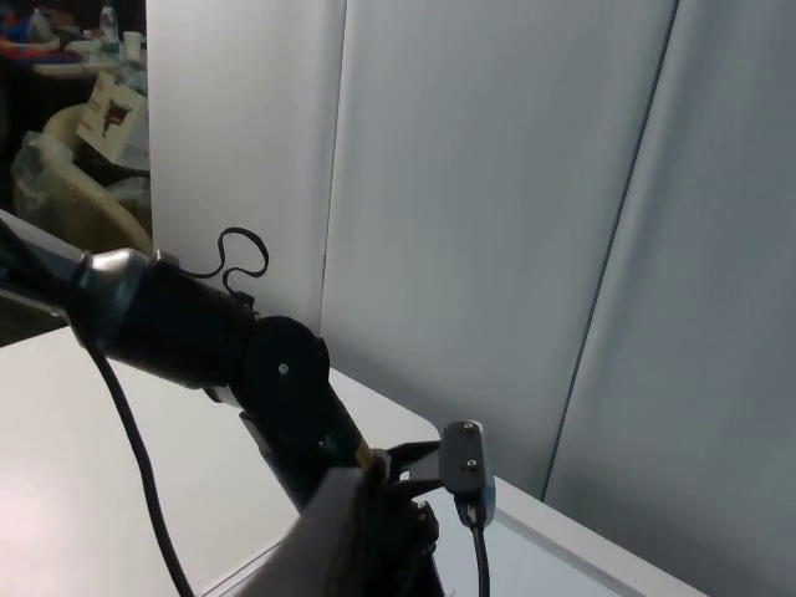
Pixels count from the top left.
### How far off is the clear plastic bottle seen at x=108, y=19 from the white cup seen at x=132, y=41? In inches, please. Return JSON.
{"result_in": 4}

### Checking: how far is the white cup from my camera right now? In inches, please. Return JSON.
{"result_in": 107}

